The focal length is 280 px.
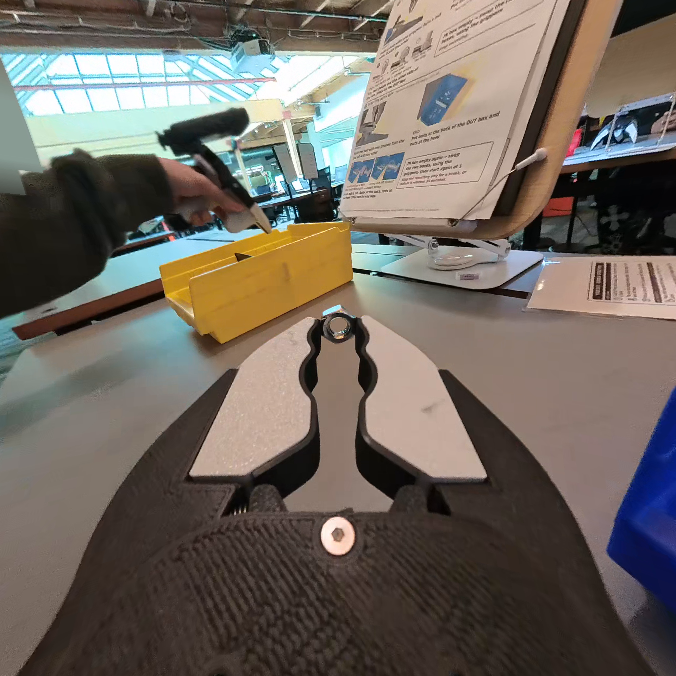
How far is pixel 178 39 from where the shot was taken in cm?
397.6

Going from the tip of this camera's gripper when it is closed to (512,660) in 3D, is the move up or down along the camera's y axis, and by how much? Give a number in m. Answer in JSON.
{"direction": "down", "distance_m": 0.051}

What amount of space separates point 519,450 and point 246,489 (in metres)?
0.065

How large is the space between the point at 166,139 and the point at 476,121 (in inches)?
15.76

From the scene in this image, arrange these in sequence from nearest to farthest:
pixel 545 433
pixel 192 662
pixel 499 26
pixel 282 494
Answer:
1. pixel 192 662
2. pixel 282 494
3. pixel 545 433
4. pixel 499 26

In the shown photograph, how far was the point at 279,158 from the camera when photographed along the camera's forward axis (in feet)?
8.789

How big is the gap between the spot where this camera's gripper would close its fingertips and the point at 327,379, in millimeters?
153

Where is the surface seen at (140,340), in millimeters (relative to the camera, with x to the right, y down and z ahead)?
(-342, 5, 491)

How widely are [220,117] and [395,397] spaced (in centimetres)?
49.5

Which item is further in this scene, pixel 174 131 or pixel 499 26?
pixel 174 131

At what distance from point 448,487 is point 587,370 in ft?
0.792

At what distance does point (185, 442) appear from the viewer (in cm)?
7.0

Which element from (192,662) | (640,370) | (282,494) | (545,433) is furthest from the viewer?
(640,370)

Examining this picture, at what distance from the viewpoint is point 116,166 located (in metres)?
0.359

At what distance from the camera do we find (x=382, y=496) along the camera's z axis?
0.175 metres

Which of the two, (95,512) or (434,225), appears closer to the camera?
(95,512)

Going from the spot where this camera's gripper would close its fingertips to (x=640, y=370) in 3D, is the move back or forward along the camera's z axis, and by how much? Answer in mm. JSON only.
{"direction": "forward", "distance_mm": 72}

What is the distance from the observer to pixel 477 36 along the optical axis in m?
0.317

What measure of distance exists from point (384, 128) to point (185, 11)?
18.797 ft

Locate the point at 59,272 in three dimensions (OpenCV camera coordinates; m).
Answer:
(-0.344, -0.081, 0.350)

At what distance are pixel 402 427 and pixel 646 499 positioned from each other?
0.316ft

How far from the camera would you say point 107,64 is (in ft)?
14.976

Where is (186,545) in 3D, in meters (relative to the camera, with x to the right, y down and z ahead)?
(-0.026, 0.036, 0.049)

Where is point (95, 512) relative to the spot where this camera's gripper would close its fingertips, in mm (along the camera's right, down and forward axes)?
(-178, 136, 64)

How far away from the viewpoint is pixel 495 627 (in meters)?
0.041

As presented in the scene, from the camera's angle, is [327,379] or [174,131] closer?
[327,379]

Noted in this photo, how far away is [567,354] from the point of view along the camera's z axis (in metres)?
0.249
